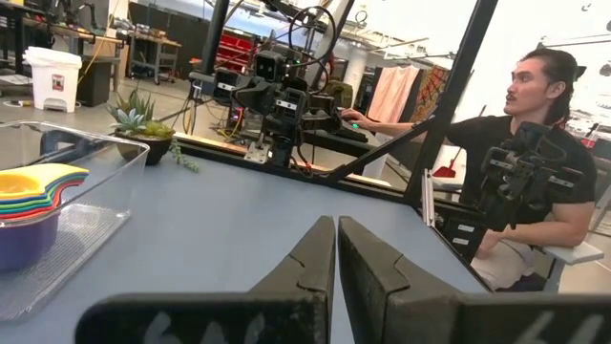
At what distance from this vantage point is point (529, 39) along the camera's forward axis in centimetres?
365.6

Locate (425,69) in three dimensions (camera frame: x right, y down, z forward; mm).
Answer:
(1778, -1602, 4674)

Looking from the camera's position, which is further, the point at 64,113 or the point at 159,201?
the point at 64,113

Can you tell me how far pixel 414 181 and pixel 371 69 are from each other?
4.43 meters

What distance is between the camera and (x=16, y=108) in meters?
3.12

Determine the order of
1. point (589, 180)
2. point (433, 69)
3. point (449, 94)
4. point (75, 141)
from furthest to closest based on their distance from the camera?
point (433, 69), point (589, 180), point (449, 94), point (75, 141)

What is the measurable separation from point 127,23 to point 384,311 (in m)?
5.71

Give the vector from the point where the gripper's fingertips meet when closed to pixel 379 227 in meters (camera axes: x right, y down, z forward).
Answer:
(0.134, 0.088, 0.515)

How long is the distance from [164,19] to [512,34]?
4.76 meters

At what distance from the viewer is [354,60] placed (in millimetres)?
4782

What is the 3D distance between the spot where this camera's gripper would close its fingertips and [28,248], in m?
0.28

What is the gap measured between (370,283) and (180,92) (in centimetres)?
519.7

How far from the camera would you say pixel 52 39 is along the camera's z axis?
363.0 cm

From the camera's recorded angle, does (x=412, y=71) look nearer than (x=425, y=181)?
No

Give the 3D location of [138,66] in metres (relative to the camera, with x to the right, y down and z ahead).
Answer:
(-2.637, -1.688, 4.777)

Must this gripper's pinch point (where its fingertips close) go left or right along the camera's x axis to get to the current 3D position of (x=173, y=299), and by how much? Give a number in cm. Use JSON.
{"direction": "left", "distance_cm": 2.6}

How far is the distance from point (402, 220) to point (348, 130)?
0.54m

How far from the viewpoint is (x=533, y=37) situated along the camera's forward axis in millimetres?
3645

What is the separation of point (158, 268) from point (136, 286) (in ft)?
0.12

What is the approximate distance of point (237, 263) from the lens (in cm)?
40.2

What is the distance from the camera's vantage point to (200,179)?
620 millimetres

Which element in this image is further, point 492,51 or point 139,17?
point 139,17

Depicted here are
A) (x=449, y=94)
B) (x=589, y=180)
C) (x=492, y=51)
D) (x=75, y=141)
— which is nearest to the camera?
(x=75, y=141)

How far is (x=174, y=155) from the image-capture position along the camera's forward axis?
0.66m

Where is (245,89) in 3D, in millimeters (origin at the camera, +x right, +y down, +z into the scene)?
(-112, -153, 554)

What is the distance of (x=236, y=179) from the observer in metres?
0.67

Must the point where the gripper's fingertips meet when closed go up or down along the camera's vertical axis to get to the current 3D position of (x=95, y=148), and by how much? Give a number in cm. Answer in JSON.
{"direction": "up", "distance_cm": 5.7}
